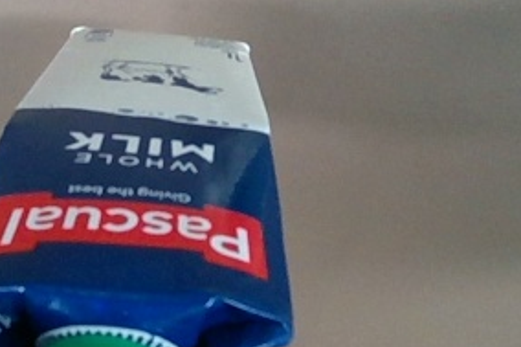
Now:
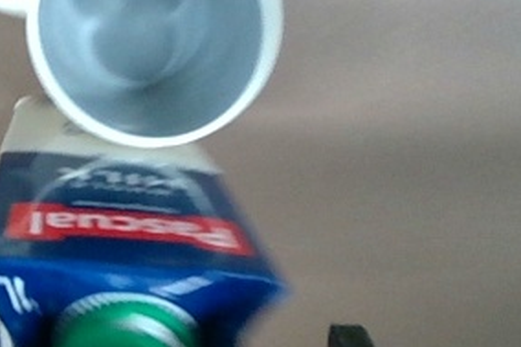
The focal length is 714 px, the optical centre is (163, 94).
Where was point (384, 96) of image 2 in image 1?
out of view
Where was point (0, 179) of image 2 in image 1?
moved
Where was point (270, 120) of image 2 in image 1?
out of view
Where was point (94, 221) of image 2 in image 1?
moved
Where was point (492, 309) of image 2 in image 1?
out of view
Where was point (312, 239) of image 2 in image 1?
out of view
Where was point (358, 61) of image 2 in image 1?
out of view
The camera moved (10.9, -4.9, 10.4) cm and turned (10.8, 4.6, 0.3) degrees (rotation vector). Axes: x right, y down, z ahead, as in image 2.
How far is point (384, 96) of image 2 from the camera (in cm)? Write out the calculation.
Match in image 1: out of view, so can't triangulate
Depth by eye ≈ 35.4 cm
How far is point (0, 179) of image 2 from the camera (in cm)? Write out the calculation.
Match in image 1: it moved, so can't triangulate
Depth by eye ≈ 21.0 cm
